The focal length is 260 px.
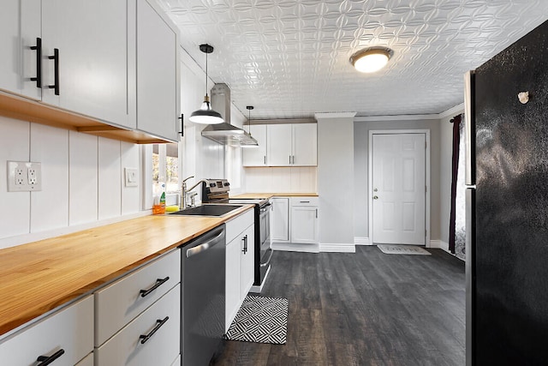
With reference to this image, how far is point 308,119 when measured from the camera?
4969mm

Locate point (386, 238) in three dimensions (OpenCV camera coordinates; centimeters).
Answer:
(204, 101, 476)

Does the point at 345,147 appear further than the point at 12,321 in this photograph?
Yes

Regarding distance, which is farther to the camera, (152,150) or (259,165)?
(259,165)

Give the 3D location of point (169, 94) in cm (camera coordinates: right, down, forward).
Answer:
(-65, -55, 164)

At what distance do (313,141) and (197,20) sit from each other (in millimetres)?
3036

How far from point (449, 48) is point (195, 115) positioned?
2.27 metres

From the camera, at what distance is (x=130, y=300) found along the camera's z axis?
821mm

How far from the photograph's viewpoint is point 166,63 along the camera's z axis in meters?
1.59

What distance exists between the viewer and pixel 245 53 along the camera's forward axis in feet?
7.78

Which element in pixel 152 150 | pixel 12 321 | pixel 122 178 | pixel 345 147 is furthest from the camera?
pixel 345 147

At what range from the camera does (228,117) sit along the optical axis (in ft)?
10.4

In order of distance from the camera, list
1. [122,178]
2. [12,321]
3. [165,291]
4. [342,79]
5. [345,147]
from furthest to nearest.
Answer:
1. [345,147]
2. [342,79]
3. [122,178]
4. [165,291]
5. [12,321]

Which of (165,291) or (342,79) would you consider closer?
(165,291)

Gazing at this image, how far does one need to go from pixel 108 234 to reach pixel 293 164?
363 centimetres

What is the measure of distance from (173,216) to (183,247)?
79cm

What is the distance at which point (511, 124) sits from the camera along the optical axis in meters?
0.91

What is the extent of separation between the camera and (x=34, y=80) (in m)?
0.80

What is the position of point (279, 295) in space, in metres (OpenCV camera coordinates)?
(0.06, 1.15, 2.69)

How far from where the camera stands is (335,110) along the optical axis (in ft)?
14.0

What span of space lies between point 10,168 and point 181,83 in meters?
1.59

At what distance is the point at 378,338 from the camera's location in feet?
6.40

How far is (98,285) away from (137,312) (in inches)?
9.0
